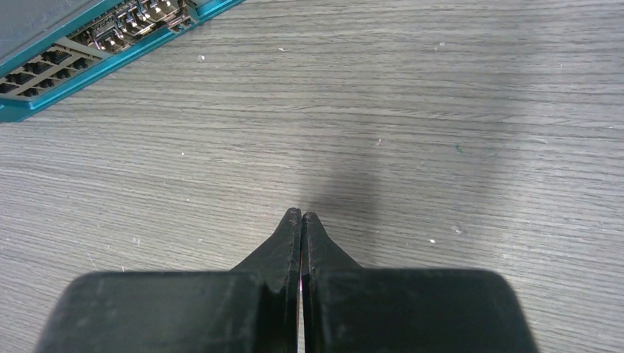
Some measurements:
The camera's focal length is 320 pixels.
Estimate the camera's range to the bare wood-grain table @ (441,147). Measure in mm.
Its depth is about 139 millimetres.
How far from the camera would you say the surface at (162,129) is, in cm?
It's 17.9 centimetres away.
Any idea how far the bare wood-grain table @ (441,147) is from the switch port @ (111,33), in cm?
Straight line: 15.7 centimetres.
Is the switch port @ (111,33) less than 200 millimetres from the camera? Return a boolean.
true
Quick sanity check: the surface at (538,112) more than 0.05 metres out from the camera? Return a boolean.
true
